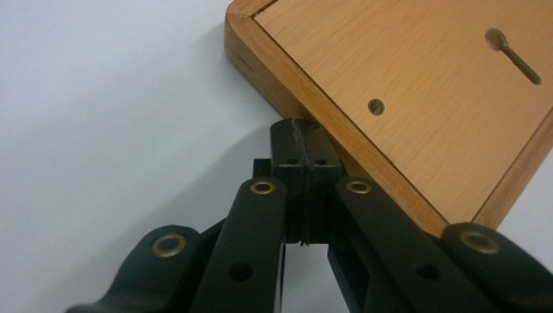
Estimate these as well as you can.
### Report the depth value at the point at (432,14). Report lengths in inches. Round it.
4

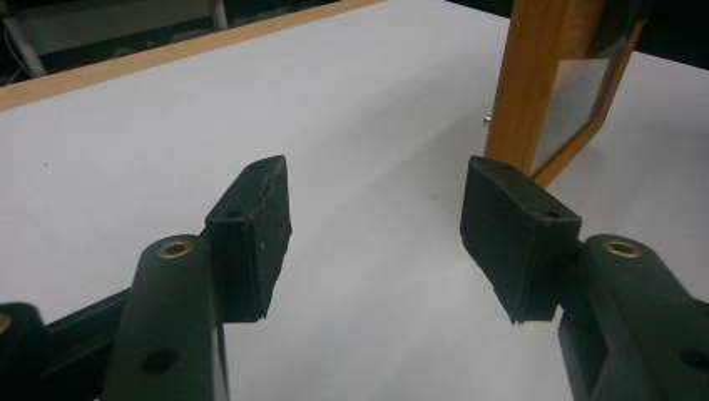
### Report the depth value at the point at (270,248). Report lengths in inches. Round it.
3

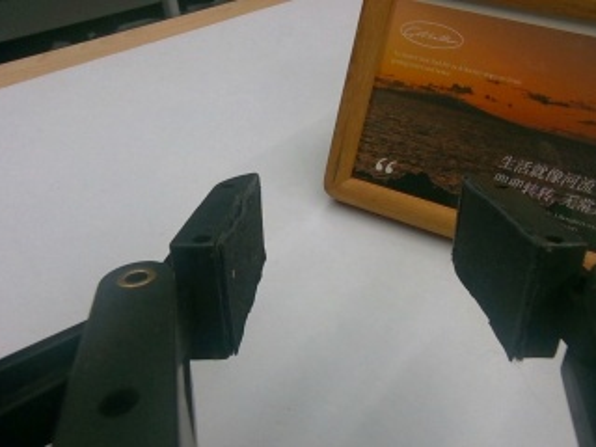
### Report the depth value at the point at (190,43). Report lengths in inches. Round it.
15

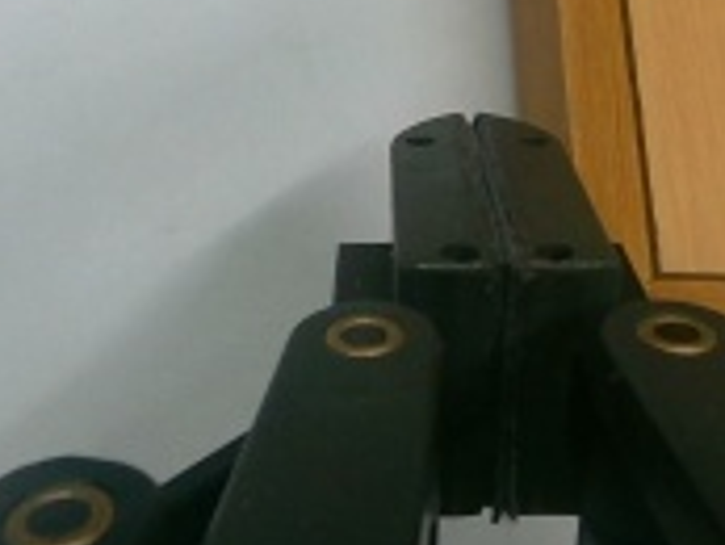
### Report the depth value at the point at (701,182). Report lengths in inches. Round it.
4

